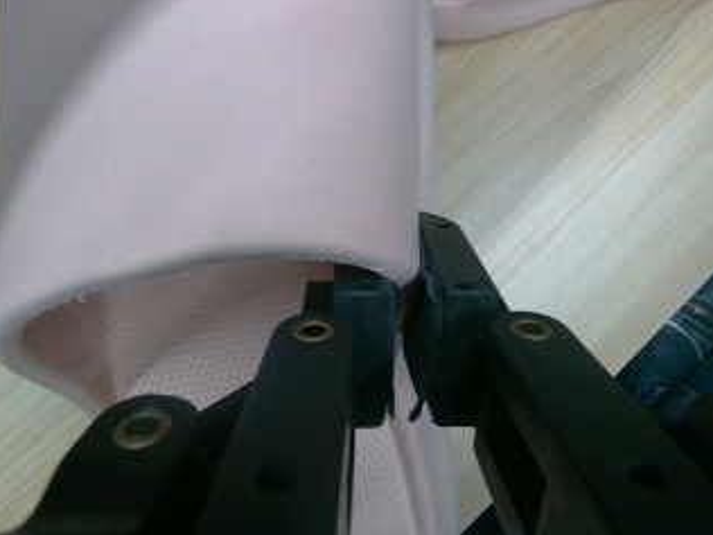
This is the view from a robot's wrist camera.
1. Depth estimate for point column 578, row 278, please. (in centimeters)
27.6
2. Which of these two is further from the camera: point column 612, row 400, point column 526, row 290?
point column 526, row 290
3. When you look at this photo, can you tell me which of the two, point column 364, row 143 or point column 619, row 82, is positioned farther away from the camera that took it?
point column 619, row 82
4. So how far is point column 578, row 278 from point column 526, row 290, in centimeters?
3.1
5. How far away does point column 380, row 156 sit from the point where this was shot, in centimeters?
10.1
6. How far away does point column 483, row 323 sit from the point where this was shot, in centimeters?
8.5
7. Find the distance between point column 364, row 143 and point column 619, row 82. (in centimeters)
24.4
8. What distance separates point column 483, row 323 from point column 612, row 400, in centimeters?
2.6
